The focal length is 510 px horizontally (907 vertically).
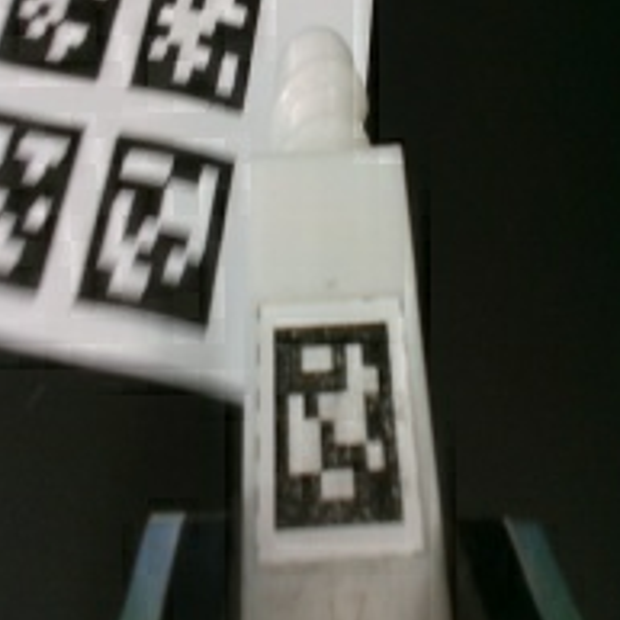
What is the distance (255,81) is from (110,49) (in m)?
0.06

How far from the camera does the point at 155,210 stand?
0.17 metres

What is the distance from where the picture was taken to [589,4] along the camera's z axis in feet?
0.67

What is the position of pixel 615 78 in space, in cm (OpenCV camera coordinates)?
(11.6, -4.9, 19.2)

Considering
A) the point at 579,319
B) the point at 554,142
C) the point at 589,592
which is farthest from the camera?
the point at 554,142

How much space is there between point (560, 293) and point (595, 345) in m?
0.01

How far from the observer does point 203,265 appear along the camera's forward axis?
16.4cm

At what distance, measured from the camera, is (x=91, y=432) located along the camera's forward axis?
5.80 inches

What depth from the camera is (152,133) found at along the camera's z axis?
18.0 cm

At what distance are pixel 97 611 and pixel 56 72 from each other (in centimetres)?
11.7

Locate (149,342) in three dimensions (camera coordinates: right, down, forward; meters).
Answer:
(-0.049, 0.006, 0.156)

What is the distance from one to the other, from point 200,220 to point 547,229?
0.12m

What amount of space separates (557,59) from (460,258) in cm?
6.9

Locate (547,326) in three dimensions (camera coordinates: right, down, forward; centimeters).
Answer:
(7.4, 0.3, 15.9)

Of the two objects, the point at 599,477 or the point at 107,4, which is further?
the point at 107,4

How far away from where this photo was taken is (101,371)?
15.3cm

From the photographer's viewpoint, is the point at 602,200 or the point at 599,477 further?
the point at 602,200

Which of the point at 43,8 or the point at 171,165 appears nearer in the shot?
the point at 171,165

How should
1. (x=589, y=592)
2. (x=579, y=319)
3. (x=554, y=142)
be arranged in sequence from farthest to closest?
1. (x=554, y=142)
2. (x=579, y=319)
3. (x=589, y=592)

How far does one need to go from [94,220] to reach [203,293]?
0.04m

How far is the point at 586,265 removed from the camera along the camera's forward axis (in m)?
0.17

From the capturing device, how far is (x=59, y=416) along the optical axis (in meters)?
0.15

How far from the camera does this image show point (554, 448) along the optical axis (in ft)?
0.49
